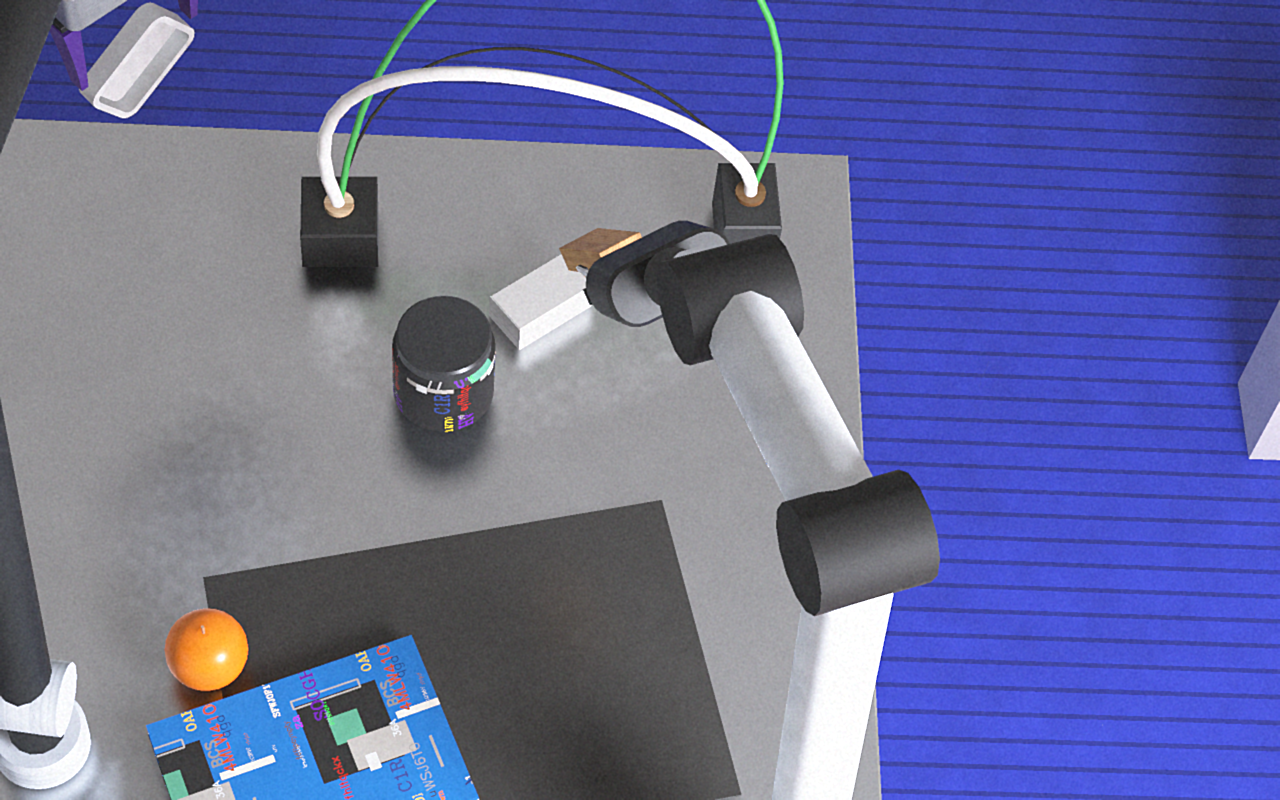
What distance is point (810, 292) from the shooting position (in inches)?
92.15

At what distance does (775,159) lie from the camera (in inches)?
95.25

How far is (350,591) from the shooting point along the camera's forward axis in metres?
2.142

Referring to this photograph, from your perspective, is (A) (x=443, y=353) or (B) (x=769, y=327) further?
(A) (x=443, y=353)

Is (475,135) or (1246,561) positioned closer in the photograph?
(1246,561)

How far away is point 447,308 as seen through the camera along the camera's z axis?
2.190 metres

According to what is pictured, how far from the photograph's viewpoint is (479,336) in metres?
2.177

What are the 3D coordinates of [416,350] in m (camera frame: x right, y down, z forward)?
(-0.191, -0.042, 2.165)

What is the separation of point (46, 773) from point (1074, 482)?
5.360 feet

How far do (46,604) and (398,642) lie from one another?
29.8 cm

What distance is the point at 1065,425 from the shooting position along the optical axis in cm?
330.6

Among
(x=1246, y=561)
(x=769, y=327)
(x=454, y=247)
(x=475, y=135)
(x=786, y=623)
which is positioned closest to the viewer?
(x=769, y=327)

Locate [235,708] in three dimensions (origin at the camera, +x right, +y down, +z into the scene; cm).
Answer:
(-32.8, 25.1, 205.7)

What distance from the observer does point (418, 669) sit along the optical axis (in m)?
2.087

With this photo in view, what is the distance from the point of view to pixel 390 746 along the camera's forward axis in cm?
204.9

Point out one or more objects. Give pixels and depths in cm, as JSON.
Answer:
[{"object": "jar", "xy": [443, 363], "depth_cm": 216.0}]

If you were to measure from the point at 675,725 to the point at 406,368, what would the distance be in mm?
383

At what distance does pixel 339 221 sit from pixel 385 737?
0.496 meters
